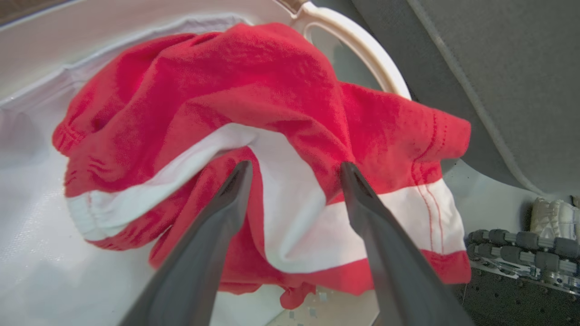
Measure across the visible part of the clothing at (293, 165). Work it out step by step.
True size: about 19.0 cm
Edges: (67, 166), (439, 165)
Apparent size = sqrt((439 - 67)^2 + (166 - 165)^2) = 372 px
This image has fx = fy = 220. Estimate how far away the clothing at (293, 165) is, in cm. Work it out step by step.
Distance from the camera = focal length * true size / apparent size = 220 * 19.0 / 372 = 11.2 cm
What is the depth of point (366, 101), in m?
0.118
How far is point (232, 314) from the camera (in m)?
0.161
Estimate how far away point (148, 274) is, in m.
0.162
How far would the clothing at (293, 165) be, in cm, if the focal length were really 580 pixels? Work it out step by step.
Distance from the camera = focal length * true size / apparent size = 580 * 19.0 / 372 = 29.6 cm
